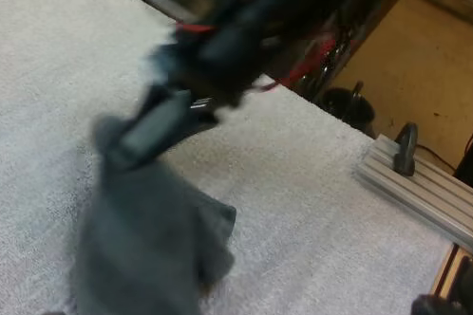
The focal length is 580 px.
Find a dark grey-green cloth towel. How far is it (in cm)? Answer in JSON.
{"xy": [155, 234], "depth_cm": 44.7}
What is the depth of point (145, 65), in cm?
60.2
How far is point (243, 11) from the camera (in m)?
0.337
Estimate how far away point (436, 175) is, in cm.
59.1
